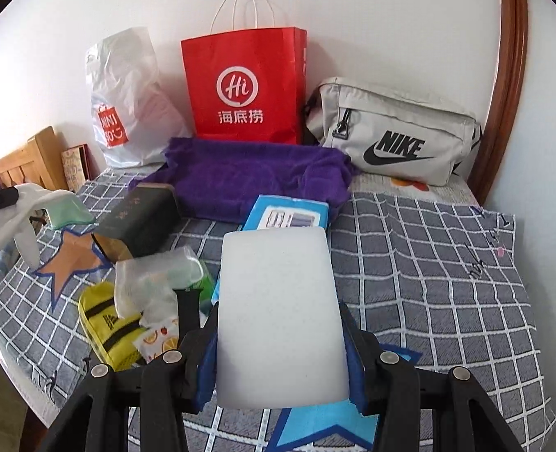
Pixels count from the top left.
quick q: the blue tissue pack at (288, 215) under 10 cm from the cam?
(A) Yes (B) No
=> (B) No
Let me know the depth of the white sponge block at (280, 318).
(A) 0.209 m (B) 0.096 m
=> (B) 0.096 m
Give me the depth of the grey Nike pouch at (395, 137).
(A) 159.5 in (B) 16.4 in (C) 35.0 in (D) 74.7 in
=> (B) 16.4 in
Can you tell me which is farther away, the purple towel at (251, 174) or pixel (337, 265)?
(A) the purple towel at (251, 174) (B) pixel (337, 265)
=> (A) the purple towel at (251, 174)
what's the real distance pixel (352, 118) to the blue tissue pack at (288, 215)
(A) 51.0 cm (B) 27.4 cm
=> (B) 27.4 cm
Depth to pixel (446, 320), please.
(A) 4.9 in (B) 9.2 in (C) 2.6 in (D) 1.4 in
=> (B) 9.2 in
